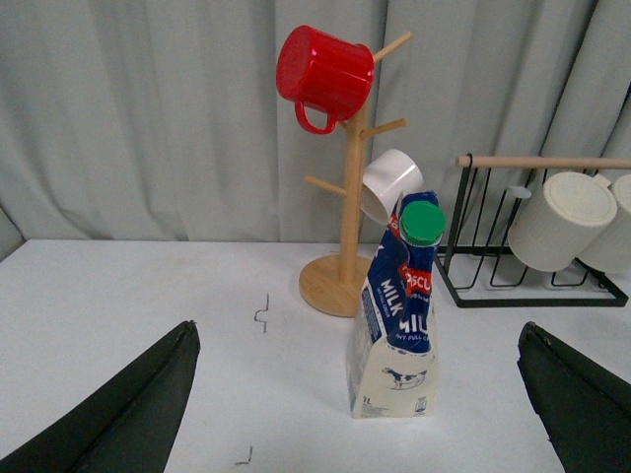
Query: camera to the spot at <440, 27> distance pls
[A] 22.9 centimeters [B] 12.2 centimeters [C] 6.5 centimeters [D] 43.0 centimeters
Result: [D] 43.0 centimeters
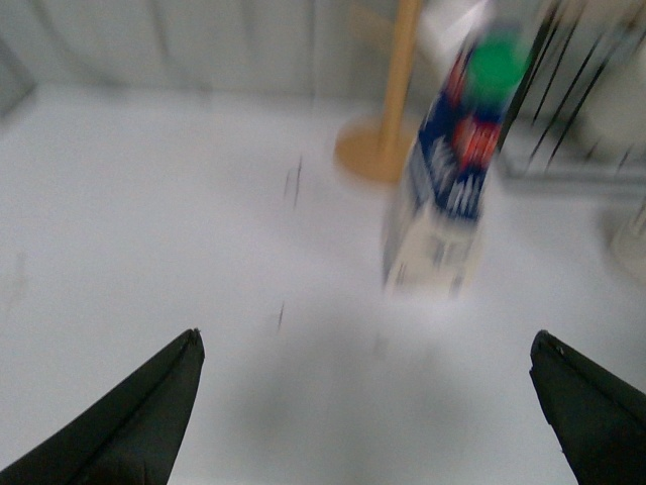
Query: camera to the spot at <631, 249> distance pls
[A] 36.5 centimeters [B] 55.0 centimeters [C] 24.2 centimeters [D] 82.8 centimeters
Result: [A] 36.5 centimeters
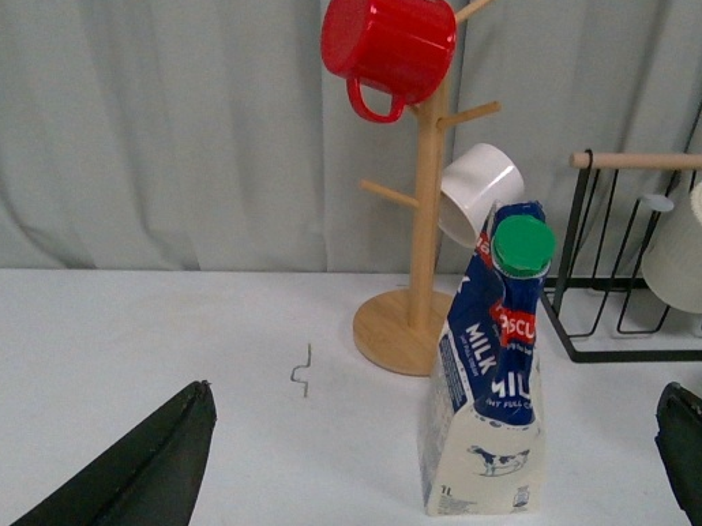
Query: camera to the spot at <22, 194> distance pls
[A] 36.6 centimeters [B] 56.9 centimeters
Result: [B] 56.9 centimeters
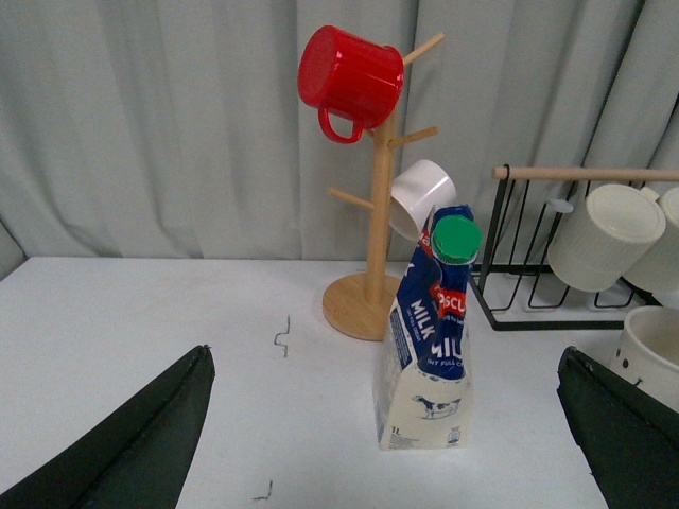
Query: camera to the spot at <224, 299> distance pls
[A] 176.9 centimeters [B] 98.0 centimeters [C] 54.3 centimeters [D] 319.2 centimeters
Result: [C] 54.3 centimeters
